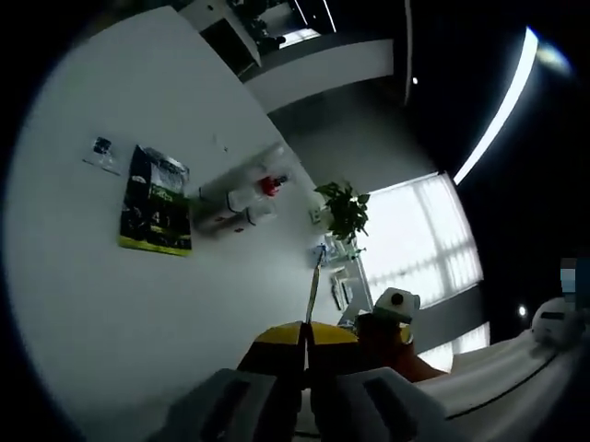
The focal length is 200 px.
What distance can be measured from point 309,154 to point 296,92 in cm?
99.9

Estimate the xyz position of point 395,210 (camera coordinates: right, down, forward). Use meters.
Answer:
(1.226, -0.307, 2.406)

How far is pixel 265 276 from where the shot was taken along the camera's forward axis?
441 millimetres

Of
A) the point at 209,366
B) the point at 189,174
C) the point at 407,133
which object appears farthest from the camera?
the point at 407,133

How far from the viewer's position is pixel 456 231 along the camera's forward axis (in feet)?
6.84

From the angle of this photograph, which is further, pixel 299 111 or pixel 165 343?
pixel 299 111

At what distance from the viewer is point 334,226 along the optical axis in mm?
1120

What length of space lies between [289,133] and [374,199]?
1779 millimetres

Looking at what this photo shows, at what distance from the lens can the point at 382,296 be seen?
1.065 ft

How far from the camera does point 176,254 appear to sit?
8.70 inches

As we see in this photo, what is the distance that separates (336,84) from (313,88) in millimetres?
330

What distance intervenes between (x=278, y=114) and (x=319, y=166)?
144.4 centimetres

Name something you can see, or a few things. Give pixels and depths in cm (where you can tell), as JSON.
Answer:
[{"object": "white table", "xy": [111, 304]}, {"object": "dark green-and-black leaflet", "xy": [155, 201], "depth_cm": 20.1}, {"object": "red cap", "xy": [269, 186], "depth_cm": 29.0}]

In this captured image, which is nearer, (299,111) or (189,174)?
(189,174)

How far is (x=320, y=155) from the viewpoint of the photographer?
9.146 ft

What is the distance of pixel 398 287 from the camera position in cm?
222.6

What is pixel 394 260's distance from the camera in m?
2.30

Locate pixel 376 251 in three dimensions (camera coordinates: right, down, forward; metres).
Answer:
(0.940, 0.241, 2.388)
